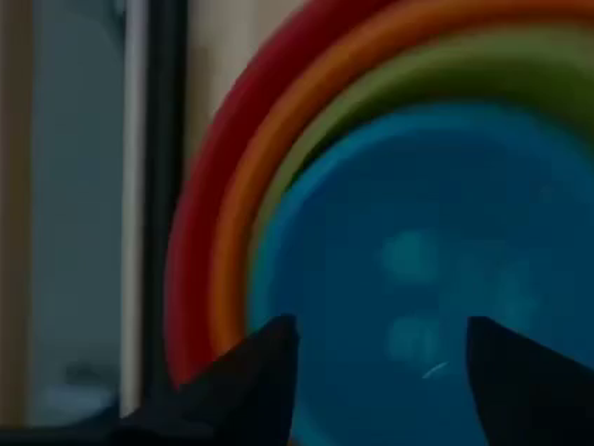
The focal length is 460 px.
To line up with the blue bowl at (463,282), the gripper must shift right.
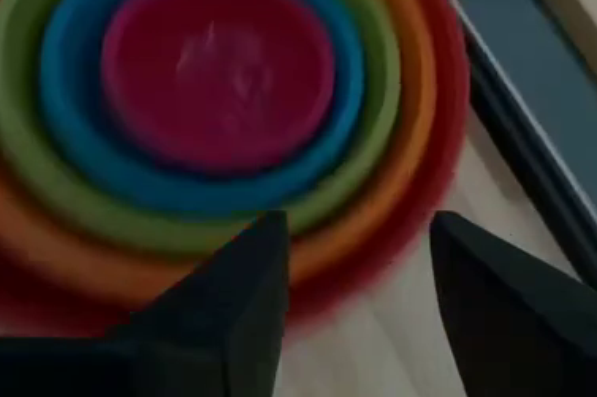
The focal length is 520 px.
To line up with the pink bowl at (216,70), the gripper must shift left.
